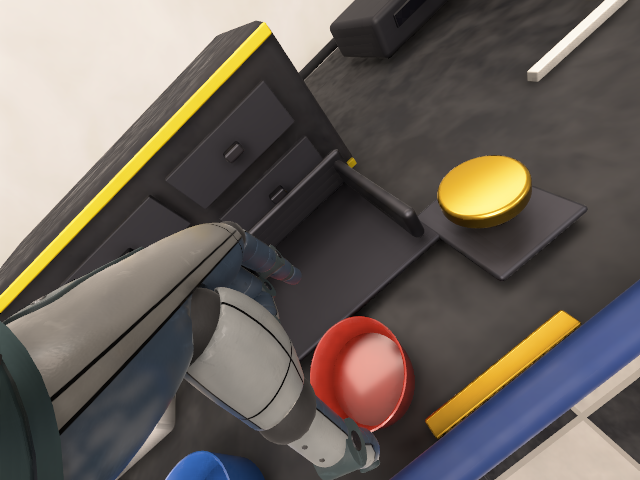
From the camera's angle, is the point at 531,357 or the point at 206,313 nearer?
the point at 206,313

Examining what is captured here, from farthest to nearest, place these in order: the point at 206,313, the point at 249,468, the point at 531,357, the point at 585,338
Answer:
the point at 249,468 > the point at 531,357 > the point at 585,338 > the point at 206,313

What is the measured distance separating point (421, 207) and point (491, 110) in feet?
0.520

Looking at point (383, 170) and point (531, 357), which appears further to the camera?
point (383, 170)

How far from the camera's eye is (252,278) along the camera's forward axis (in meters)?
0.157

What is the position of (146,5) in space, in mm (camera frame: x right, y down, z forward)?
(-595, -805, 917)

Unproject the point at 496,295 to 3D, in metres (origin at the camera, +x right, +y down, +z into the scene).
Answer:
(0.151, 0.048, 0.229)

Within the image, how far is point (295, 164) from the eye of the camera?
363 millimetres

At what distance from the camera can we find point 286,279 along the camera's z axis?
0.189 metres

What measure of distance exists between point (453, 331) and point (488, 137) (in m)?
0.236

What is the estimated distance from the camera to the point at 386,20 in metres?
0.501

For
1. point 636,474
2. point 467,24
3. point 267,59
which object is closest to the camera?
point 267,59

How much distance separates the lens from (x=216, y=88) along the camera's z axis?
28.7 centimetres

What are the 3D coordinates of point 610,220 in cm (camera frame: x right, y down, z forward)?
(23.1, -1.5, 21.2)

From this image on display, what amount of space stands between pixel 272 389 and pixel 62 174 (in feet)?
4.746

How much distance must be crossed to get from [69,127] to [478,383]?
1.428 m

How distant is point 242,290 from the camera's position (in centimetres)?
15.1

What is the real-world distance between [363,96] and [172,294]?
1.909 ft

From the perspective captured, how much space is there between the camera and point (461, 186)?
9.32 inches

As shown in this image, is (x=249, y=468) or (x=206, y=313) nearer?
(x=206, y=313)

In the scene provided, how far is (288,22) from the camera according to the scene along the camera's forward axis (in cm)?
110.3

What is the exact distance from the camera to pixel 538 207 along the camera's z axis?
0.232 metres
